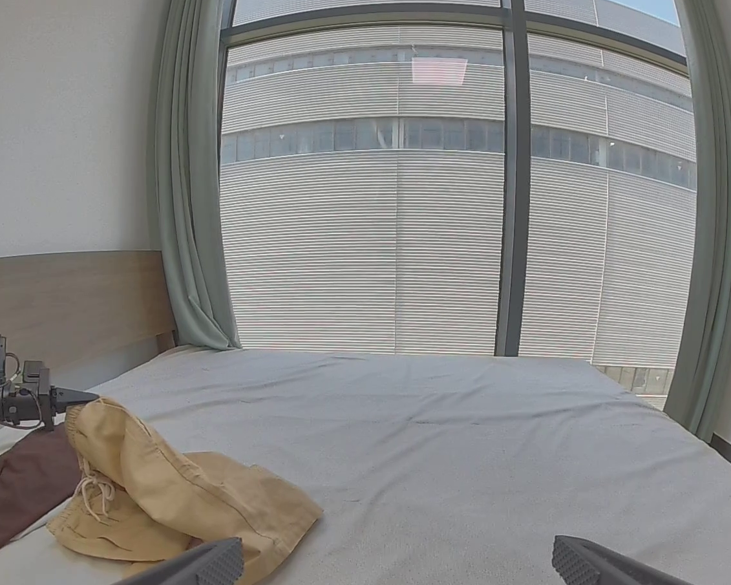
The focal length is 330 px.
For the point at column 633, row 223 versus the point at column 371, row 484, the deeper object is the point at column 633, row 223.
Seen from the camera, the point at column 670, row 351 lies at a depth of 1.25 m.
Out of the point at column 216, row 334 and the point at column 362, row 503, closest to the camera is the point at column 362, row 503.
